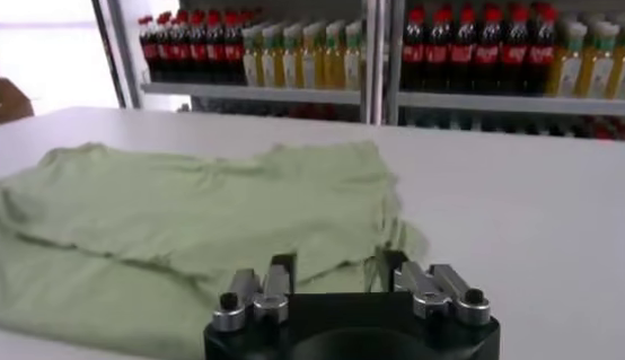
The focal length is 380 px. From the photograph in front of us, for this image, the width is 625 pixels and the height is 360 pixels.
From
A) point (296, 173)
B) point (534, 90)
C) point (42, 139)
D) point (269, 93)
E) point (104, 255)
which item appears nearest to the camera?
point (104, 255)

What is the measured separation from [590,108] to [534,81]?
165 millimetres

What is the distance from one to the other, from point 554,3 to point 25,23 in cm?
289.0

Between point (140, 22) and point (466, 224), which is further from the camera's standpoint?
point (140, 22)

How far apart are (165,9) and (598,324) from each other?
86.47 inches

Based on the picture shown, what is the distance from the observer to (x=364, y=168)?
526 millimetres

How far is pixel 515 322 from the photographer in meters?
0.287

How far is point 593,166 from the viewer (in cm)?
51.0

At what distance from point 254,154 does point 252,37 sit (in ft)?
2.652

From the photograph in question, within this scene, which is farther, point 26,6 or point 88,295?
point 26,6

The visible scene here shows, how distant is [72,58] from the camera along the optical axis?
2403 millimetres

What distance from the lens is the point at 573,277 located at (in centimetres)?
32.8

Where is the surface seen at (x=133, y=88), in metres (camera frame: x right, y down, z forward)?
(-1.086, -0.556, 2.321)

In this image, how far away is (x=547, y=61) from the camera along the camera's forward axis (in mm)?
1007

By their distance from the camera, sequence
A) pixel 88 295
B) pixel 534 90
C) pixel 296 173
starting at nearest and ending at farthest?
pixel 88 295 → pixel 296 173 → pixel 534 90

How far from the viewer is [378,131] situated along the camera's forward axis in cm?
67.3

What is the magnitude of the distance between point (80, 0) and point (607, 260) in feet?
8.867

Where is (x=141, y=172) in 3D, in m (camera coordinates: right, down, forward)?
(-0.249, -0.012, 0.557)

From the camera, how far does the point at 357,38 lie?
116.6 cm

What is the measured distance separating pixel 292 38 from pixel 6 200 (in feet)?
3.129

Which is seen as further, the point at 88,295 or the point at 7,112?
the point at 7,112

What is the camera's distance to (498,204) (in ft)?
1.445

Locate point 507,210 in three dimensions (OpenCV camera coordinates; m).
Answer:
(0.230, 0.036, 0.429)
